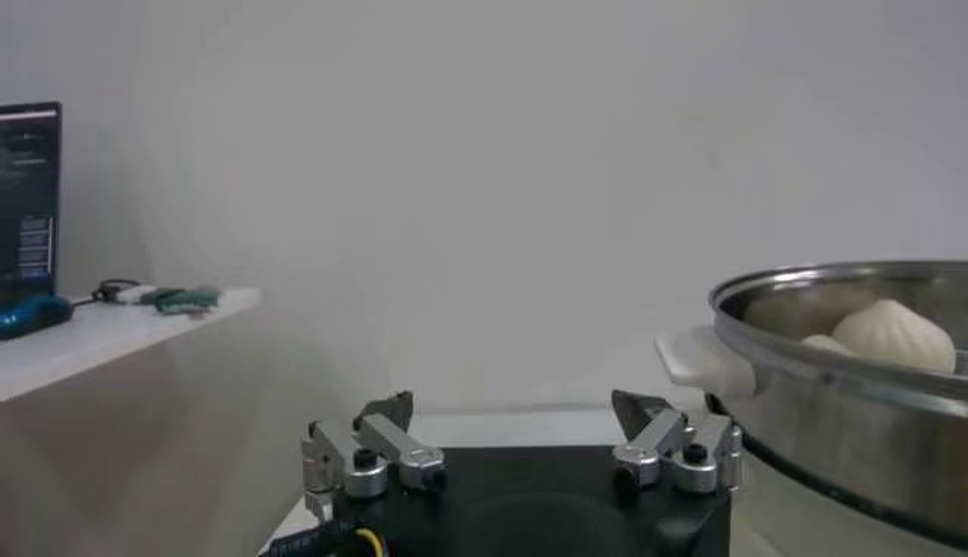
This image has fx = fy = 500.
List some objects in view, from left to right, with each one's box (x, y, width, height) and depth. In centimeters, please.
black computer monitor: [0, 103, 62, 201], 63.1 cm
blue computer mouse: [0, 295, 74, 46], 45.0 cm
silver metal steamer pot: [656, 262, 312, 286], 21.0 cm
white steamed bun: [802, 335, 54, 21], 30.7 cm
white steamed bun: [832, 300, 124, 72], 35.8 cm

